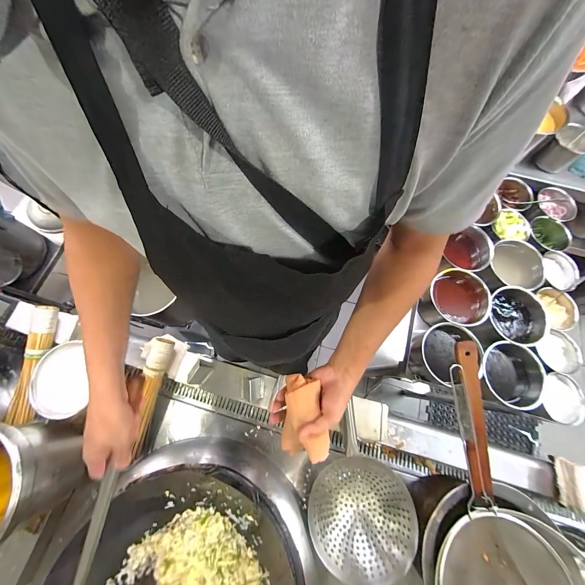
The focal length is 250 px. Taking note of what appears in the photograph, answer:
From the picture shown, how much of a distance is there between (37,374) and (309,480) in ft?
2.309

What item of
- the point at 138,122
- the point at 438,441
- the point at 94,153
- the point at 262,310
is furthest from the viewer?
the point at 438,441

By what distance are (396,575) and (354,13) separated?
838 millimetres

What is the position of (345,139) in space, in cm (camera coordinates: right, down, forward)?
(3.4, -9.7, 16.1)

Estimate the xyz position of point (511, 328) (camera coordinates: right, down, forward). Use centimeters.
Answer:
(59.9, 9.9, 69.1)

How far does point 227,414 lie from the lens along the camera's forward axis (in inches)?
27.29

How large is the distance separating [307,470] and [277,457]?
8.3 centimetres

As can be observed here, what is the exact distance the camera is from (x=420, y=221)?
28.5 cm

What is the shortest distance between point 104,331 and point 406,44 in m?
0.455

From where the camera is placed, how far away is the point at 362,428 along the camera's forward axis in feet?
2.039

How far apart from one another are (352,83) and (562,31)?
0.108 m

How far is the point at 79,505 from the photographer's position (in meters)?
0.606

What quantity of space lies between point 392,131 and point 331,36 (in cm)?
6.1

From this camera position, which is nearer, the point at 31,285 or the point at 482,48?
the point at 482,48

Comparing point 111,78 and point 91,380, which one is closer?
point 111,78

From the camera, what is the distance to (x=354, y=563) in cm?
54.3

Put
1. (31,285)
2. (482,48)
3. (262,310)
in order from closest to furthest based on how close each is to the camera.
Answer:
(482,48) < (262,310) < (31,285)

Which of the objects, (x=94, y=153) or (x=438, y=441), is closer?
(x=94, y=153)

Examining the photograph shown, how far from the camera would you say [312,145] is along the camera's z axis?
159mm

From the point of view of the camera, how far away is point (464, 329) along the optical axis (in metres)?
0.647

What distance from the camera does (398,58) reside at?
0.135 m

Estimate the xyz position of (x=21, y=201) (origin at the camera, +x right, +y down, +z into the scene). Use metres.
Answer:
(-1.371, -0.458, 1.281)

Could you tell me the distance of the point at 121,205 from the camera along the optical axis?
0.717ft
